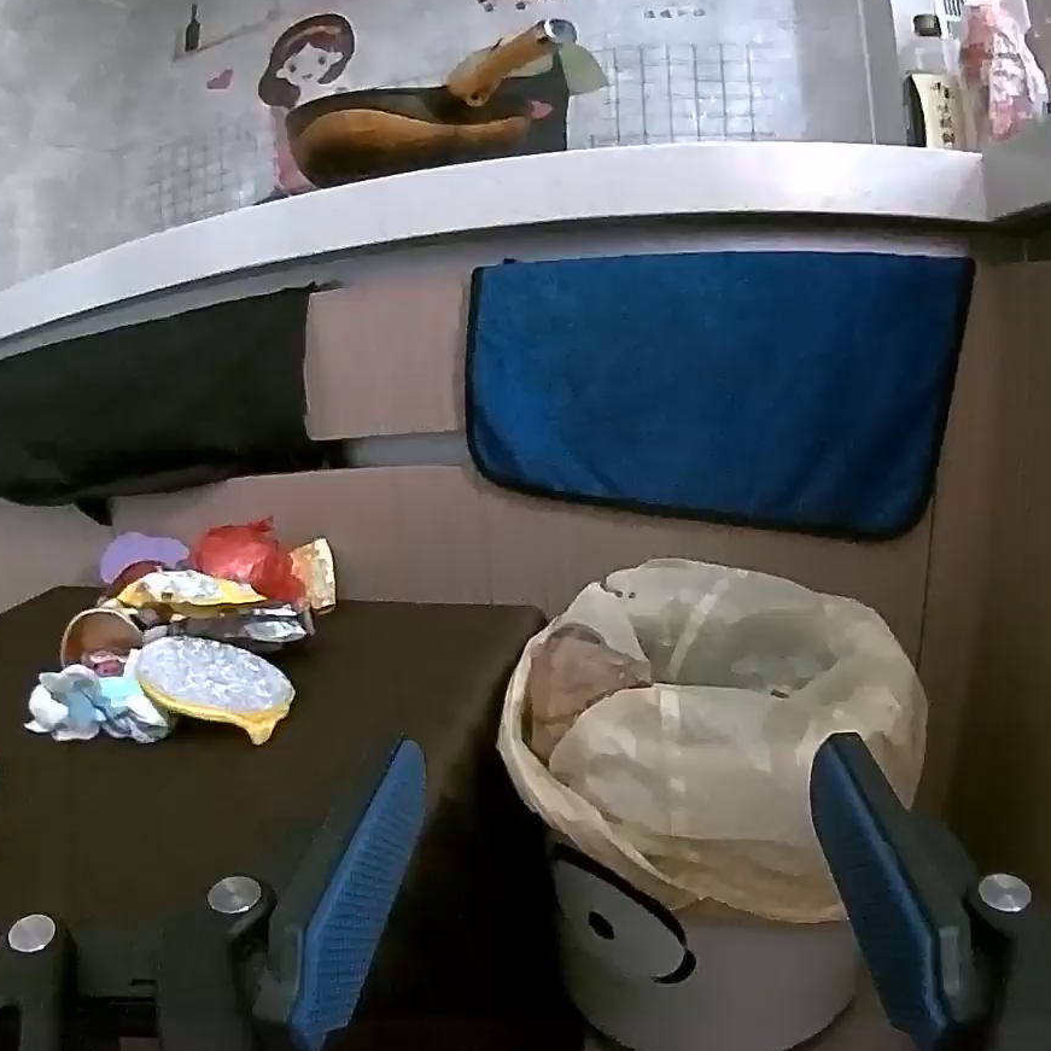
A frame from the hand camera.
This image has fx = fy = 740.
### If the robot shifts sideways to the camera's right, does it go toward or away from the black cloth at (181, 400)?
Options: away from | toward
away from

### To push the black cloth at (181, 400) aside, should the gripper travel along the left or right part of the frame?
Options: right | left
left

